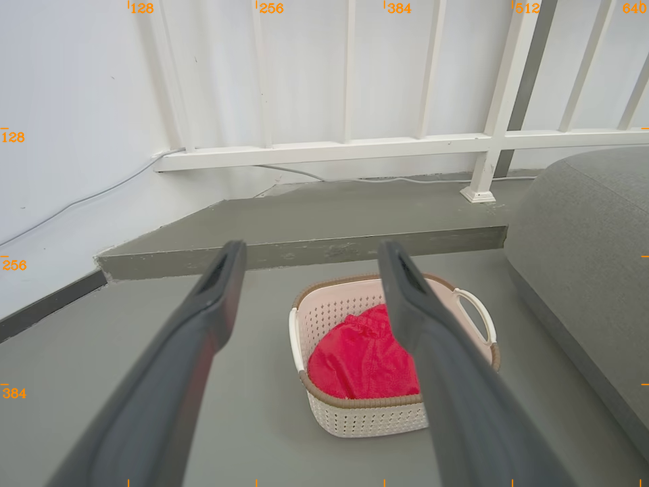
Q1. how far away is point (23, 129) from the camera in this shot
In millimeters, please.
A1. roughly 538 millimetres

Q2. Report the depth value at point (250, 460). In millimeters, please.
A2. roughly 481 millimetres

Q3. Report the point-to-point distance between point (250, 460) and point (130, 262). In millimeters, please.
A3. roughly 532 millimetres

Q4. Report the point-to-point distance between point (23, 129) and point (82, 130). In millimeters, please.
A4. roughly 100 millimetres

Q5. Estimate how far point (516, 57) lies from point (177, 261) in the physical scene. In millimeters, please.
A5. roughly 932 millimetres

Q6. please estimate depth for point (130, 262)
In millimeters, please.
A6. roughly 763 millimetres

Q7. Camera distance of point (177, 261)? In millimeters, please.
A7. roughly 781 millimetres

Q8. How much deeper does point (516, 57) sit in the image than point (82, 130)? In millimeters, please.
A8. roughly 151 millimetres

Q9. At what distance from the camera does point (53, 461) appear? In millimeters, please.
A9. roughly 461 millimetres

